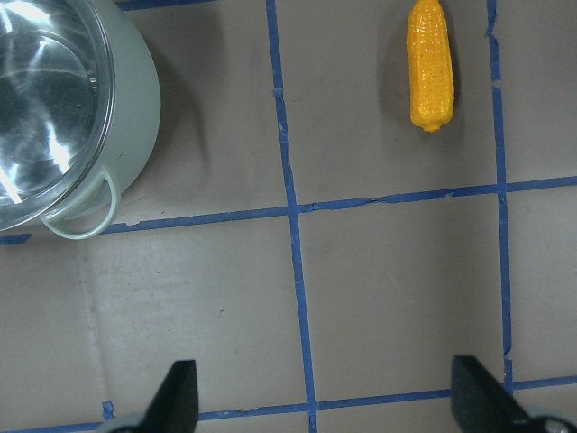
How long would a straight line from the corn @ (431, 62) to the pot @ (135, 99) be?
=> Approx. 28.3 centimetres
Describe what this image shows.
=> A wrist-camera view looks down at a taped-off surface with a lidded pot at the upper left, a yellow corn cob at the upper right, and dark gripper fingers at the bottom edge.
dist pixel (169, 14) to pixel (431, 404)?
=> Approx. 53.4 centimetres
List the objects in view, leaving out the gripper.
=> Pot with clear lid, corn cob
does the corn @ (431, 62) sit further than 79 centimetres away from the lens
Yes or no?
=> No
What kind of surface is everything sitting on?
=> Grey-beige surface with a blue tape grid
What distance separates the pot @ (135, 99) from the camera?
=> Approx. 36.1 centimetres
